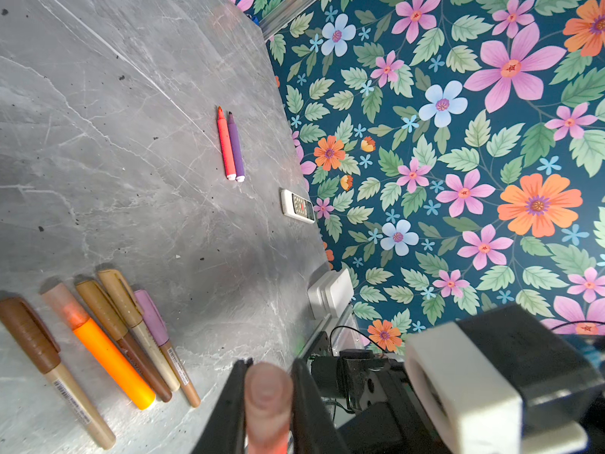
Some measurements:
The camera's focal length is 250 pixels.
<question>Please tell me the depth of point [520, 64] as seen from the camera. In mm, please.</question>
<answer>Somewhere near 546 mm.</answer>
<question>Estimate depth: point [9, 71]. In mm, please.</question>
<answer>I'd say 187 mm.</answer>
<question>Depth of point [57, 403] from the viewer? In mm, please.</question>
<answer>It's roughly 171 mm from the lens.</answer>
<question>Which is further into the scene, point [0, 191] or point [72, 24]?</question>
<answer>Looks like point [72, 24].</answer>
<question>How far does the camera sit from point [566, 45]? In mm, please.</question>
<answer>519 mm or so.</answer>
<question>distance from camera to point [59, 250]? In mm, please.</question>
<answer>It's roughly 192 mm from the lens.</answer>
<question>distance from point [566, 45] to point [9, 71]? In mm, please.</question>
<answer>812 mm</answer>
